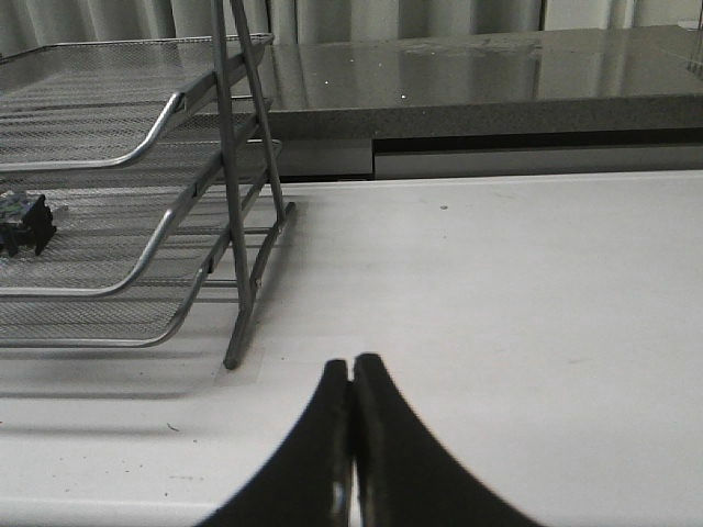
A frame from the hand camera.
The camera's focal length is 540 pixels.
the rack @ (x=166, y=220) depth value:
13in.
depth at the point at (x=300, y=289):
19in.
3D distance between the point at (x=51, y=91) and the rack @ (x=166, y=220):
12in.
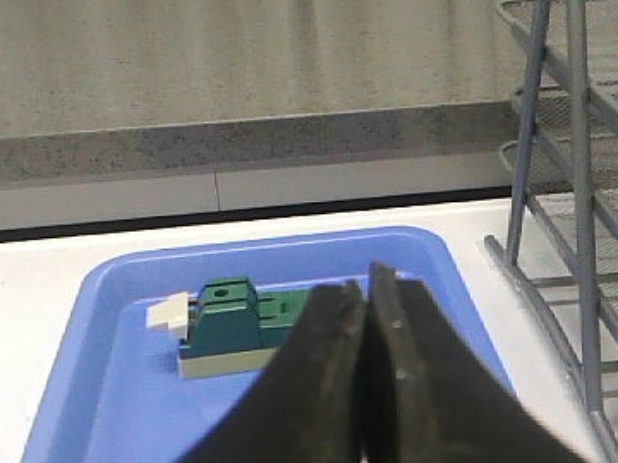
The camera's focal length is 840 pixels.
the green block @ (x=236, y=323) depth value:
21in.
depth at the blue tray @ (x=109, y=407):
21in.
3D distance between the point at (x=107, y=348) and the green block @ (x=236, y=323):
4in.
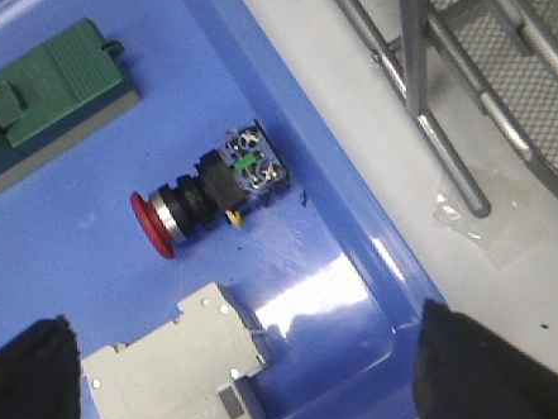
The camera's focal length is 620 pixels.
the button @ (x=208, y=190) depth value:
12in.
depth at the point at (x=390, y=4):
13in.
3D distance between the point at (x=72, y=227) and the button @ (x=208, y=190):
3in.
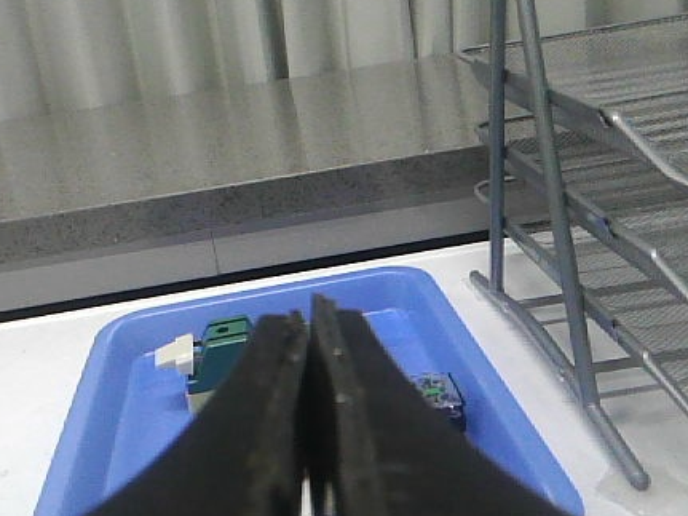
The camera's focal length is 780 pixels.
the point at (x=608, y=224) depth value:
16in.
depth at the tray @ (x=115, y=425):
21in.
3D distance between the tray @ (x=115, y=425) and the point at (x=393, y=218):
13in.
